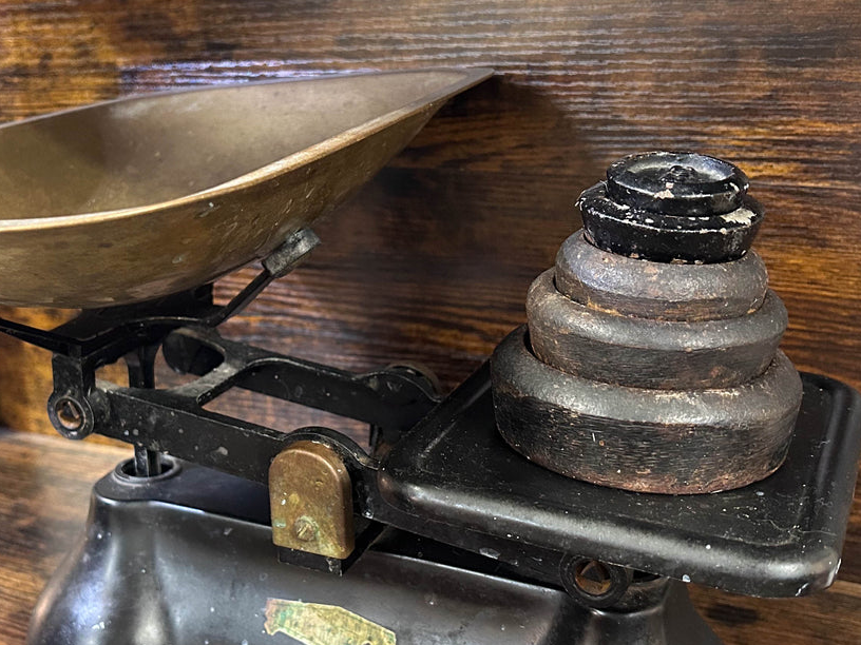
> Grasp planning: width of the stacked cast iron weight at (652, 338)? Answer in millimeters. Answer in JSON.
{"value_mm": 88}
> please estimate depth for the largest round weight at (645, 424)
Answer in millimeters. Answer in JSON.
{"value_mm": 496}
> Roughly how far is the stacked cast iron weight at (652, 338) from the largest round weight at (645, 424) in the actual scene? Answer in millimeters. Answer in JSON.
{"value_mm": 27}
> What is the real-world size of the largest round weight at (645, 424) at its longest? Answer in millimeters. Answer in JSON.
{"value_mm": 94}
